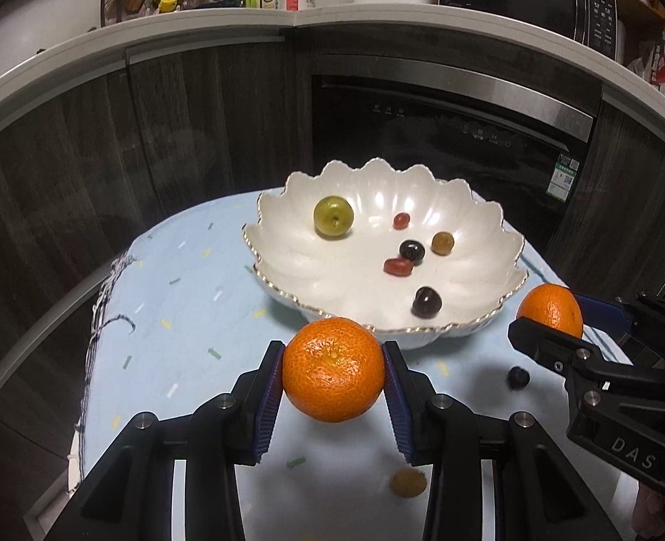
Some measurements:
Query: Tell which is farther away: the counter at (x=188, y=285) or the spot at (x=346, y=412).
Result: The counter at (x=188, y=285)
Query: How far away from the viewer does the spot at (x=174, y=179) sit?
Result: Approx. 45.1 cm
Query: Quick one: depth of the spot at (x=183, y=196)?
Result: Approx. 48.6 cm
Query: Check: the spot at (x=242, y=333) nearer than 10 cm to camera? Reply YES or NO.
Result: NO
Query: The spot at (x=500, y=367) or the spot at (x=371, y=468), which one's closer?
Result: The spot at (x=371, y=468)
Query: Looking at this photo, what's the depth of the spot at (x=534, y=178)?
Result: Approx. 40.3 cm
